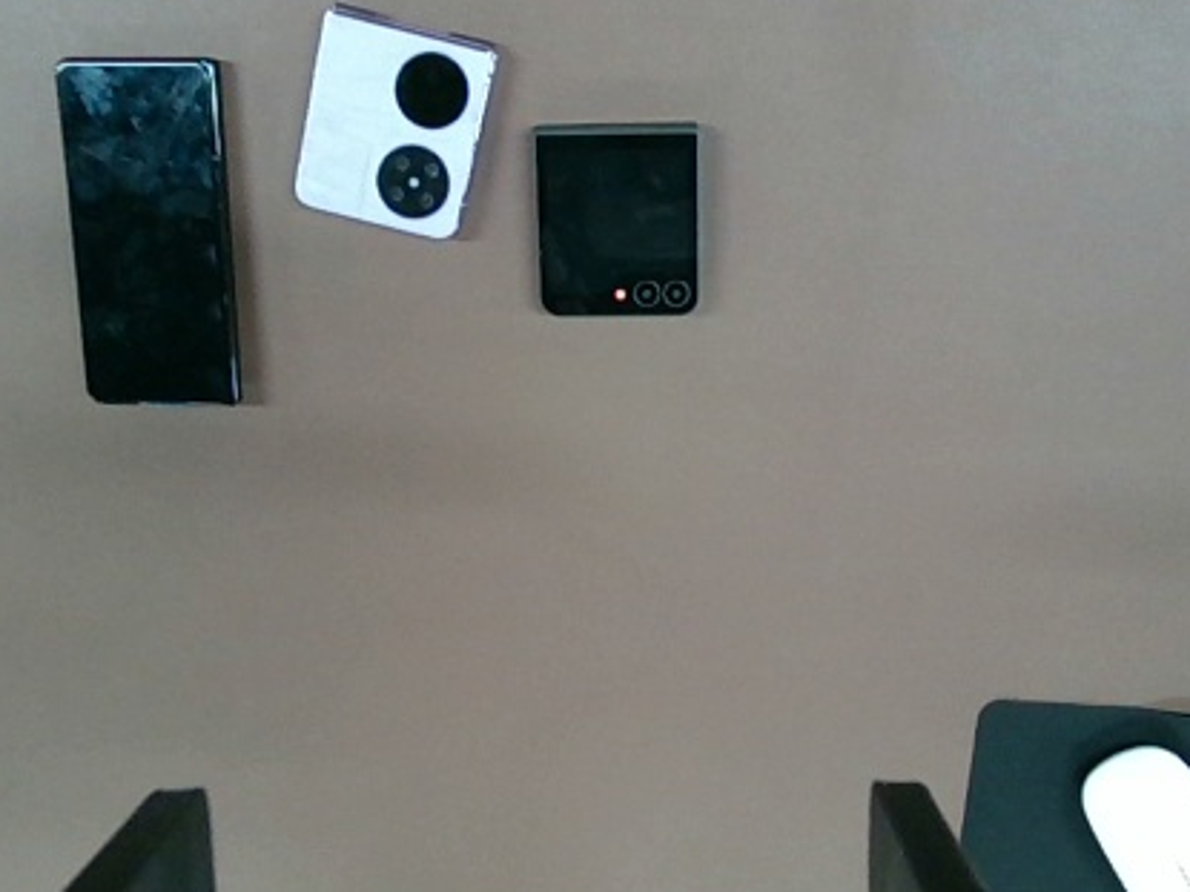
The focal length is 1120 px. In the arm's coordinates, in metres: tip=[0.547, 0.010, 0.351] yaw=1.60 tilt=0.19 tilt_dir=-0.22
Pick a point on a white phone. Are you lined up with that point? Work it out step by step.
White phone: at (394, 121)
Spot straight below the gripper: (628, 314)
Error right in the image ≈ -0.098 m
Error up in the image ≈ 0.088 m
Image right, in the arm's axes = (cos(yaw), sin(yaw)) = (cos(1.60), sin(1.60)) = (-0.029, 1.000)
Image up, in the arm's axes = (-sin(yaw), cos(yaw)) = (-1.000, -0.029)
Move = error right * image right + error up * image up = -0.098 * (-0.029, 1.000) + 0.088 * (-1.000, -0.029) = (-0.085, -0.101) m
Target = tip + move = (0.547, 0.010) + (-0.085, -0.101) = (0.462, -0.091) m
Length of the move = sqrt((-0.085)^2 + (-0.101)^2) = 0.132 m
Lined up (within 0.02 m)? 0.132 >= 0.02, so no
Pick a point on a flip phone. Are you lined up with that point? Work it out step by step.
Flip phone: at (617, 222)
Spot straight below the gripper: (628, 314)
Error right in the image ≈ -0.004 m
Error up in the image ≈ 0.042 m
Image right, in the arm's axes = (cos(yaw), sin(yaw)) = (cos(1.60), sin(1.60)) = (-0.029, 1.000)
Image up, in the arm's axes = (-sin(yaw), cos(yaw)) = (-1.000, -0.029)
Move = error right * image right + error up * image up = -0.004 * (-0.029, 1.000) + 0.042 * (-1.000, -0.029) = (-0.042, -0.005) m
Target = tip + move = (0.547, 0.010) + (-0.042, -0.005) = (0.505, 0.005) m
Length of the move = sqrt((-0.042)^2 + (-0.005)^2) = 0.042 m
Lined up (within 0.02 m)? 0.042 >= 0.02, so no
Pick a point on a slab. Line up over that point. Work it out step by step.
Slab: at (150, 233)
Spot straight below the gripper: (628, 314)
Error right in the image ≈ -0.215 m
Error up in the image ≈ 0.041 m
Image right, in the arm's axes = (cos(yaw), sin(yaw)) = (cos(1.60), sin(1.60)) = (-0.029, 1.000)
Image up, in the arm's axes = (-sin(yaw), cos(yaw)) = (-1.000, -0.029)
Move = error right * image right + error up * image up = -0.215 * (-0.029, 1.000) + 0.041 * (-1.000, -0.029) = (-0.035, -0.216) m
Target = tip + move = (0.547, 0.010) + (-0.035, -0.216) = (0.512, -0.206) m
Length of the move = sqrt((-0.035)^2 + (-0.216)^2) = 0.219 m
Lined up already (within 0.02 m)? 0.219 >= 0.02, so no
